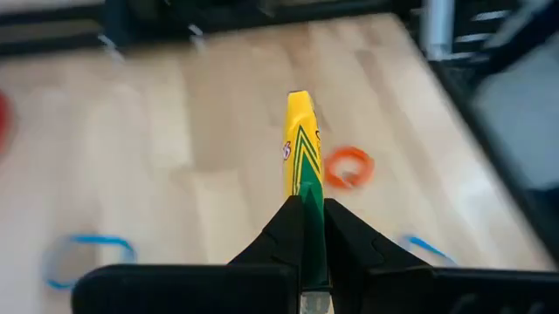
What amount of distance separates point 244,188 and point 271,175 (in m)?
0.03

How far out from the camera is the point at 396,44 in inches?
16.17

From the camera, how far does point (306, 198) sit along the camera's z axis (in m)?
0.10

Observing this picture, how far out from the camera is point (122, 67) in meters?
0.35

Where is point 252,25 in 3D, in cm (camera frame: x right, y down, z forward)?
(-4.0, -18.4, 38.7)

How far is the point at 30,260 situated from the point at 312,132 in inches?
11.46

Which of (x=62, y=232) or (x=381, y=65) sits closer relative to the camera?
(x=62, y=232)

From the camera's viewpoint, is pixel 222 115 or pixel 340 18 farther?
pixel 340 18

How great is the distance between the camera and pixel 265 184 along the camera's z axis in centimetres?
30.1

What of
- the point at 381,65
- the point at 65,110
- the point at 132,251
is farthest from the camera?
the point at 381,65

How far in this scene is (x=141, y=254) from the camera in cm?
26.2

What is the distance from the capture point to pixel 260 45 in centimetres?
38.6

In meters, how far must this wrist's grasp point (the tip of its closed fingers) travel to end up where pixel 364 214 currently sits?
0.20

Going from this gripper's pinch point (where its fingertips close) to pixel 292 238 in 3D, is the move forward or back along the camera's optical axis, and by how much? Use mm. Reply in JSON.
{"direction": "back", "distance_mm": 38}

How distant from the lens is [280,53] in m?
0.38

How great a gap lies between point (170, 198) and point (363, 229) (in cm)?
25.0

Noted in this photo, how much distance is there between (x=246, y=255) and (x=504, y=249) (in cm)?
33.9

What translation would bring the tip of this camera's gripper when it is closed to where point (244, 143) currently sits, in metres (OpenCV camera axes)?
(-0.053, -0.037, 0.210)

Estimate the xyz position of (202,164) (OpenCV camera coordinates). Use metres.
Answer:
(-0.086, 0.005, 0.305)

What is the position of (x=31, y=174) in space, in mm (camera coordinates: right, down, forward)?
(-256, 15, 285)

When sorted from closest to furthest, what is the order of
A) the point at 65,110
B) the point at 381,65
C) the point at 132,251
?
the point at 132,251
the point at 65,110
the point at 381,65

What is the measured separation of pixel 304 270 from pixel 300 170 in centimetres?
4.0

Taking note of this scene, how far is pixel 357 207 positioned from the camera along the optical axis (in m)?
0.30

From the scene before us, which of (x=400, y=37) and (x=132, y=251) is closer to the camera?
(x=132, y=251)

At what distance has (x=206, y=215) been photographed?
0.28 meters

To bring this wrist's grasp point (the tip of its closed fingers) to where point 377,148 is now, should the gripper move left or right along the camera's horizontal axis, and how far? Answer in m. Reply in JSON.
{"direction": "right", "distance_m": 0.102}

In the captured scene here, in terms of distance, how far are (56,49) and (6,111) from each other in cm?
9.7
